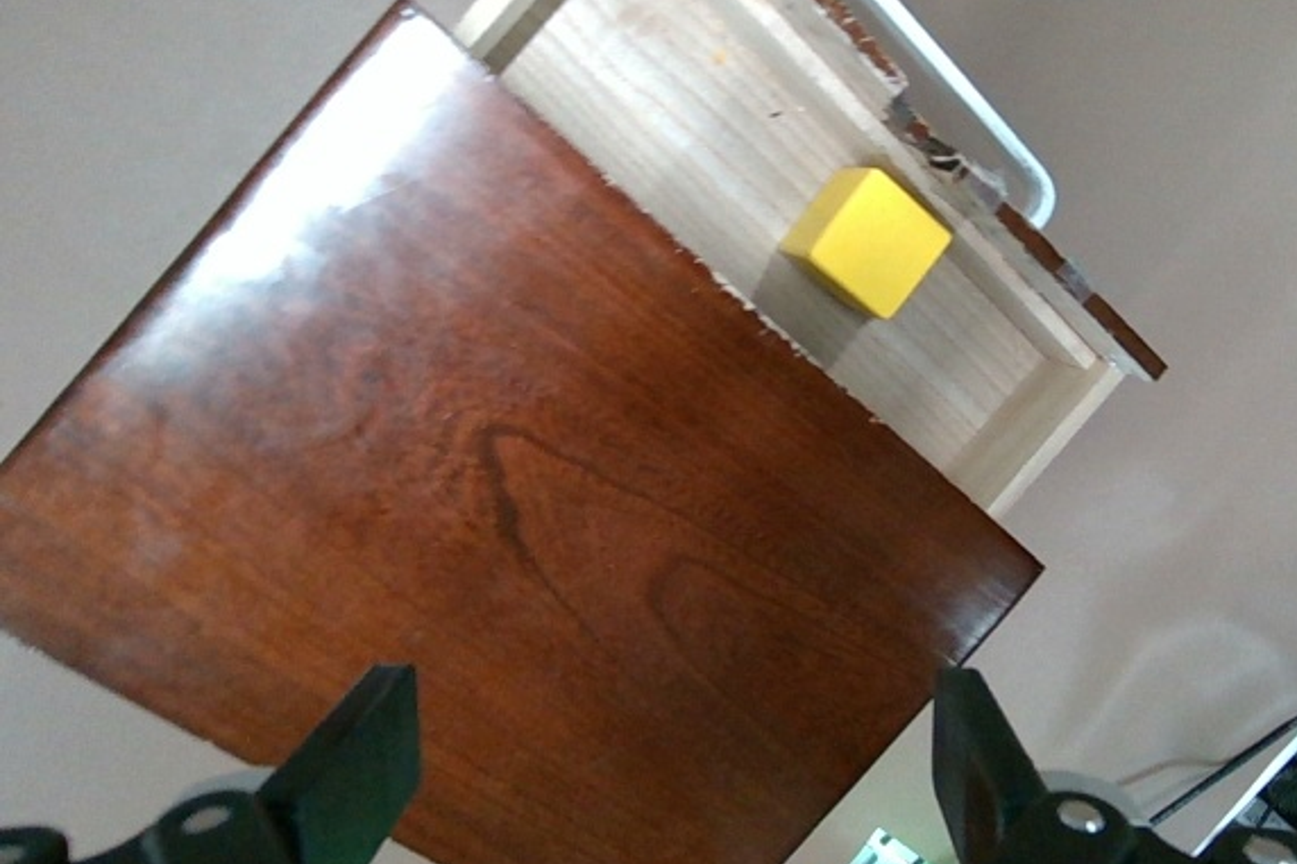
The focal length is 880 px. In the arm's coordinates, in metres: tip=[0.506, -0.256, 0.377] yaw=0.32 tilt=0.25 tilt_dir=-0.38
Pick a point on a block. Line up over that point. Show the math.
Block: at (865, 234)
Where the gripper would land: (613, 410)
Offset right in the picture ≈ 0.114 m
Offset up in the picture ≈ 0.057 m
Picture right, in the arm's axes = (cos(yaw), sin(yaw)) = (cos(0.32), sin(0.32)) = (0.949, 0.315)
Picture up, in the arm's axes = (-sin(yaw), cos(yaw)) = (-0.315, 0.949)
Move = offset right · picture right + offset up · picture up = 0.114 · (0.949, 0.315) + 0.057 · (-0.315, 0.949) = (0.090, 0.090) m
Target = tip + move = (0.506, -0.256) + (0.090, 0.090) = (0.596, -0.166) m
Length of the move = √(0.090² + 0.090²) = 0.127 m
Lined up before the move (within 0.02 m)? 0.127 ≥ 0.02, so no
